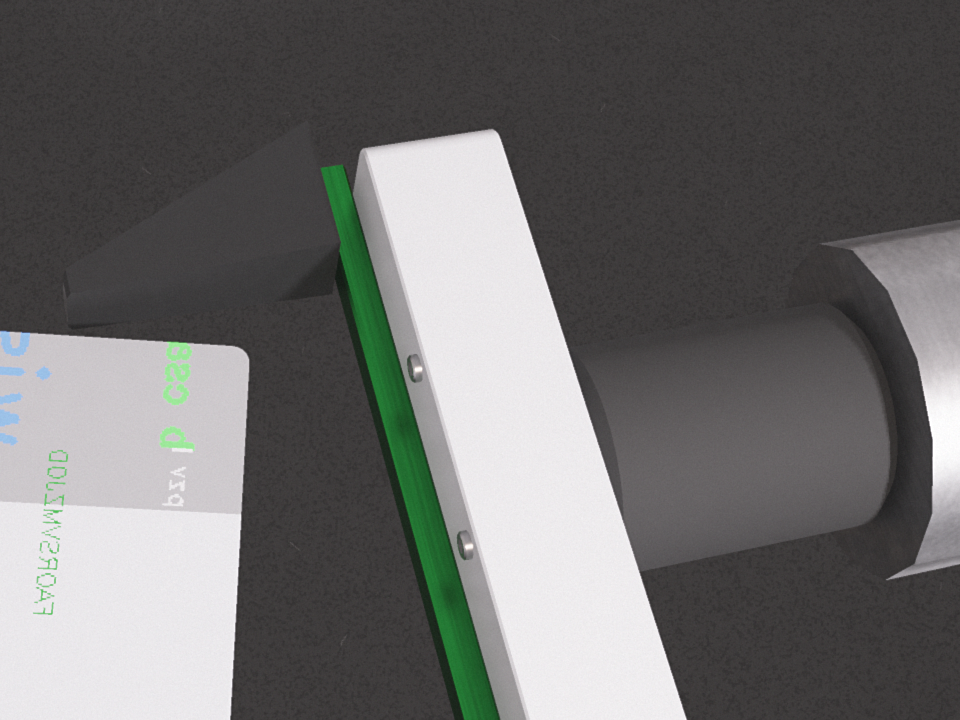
[request] What distance separates the point at (450, 198) from the camera?
A) 376 mm B) 550 mm C) 256 mm D) 806 mm
[reply] A
[request] Using depth, how far is the point at (13, 382) from the point at (255, 247)?
A) 49 mm B) 77 mm
[reply] A
[request] Let me check the distance from the point at (945, 359) to the point at (181, 524).
A) 410 mm B) 712 mm C) 236 mm D) 136 mm
[reply] D
[request] Tell me the distance from the viewpoint to the point at (181, 524).
A) 362 mm B) 38 mm C) 171 mm D) 81 mm
[reply] A
